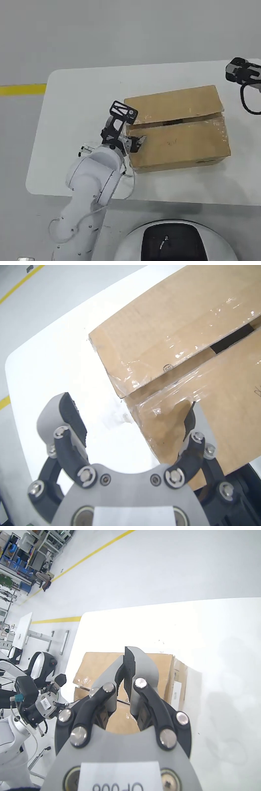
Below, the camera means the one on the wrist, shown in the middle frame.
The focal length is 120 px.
**Question:** For this image, is pixel (78, 404) less than 0.69 m away from the camera?
**Answer:** Yes.

**Question:** Determine whether pixel (164, 317) or pixel (49, 376) is closer to the camera.
**Answer:** Pixel (164, 317).

**Question:** Find the depth of pixel (169, 288). Round it.
**Answer:** 0.15 m, roughly.

